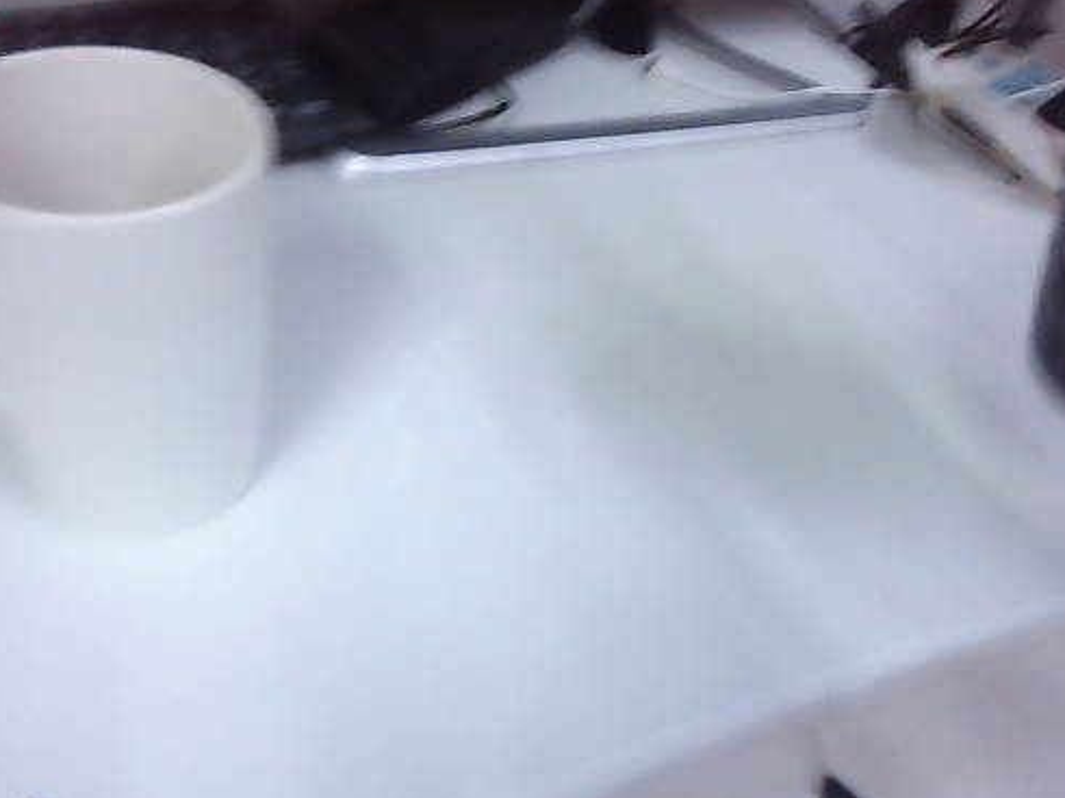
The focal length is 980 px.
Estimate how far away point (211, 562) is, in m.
0.309
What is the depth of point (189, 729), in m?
0.270
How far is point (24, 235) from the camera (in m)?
0.224
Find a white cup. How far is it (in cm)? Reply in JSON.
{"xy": [83, 194], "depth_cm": 29.4}
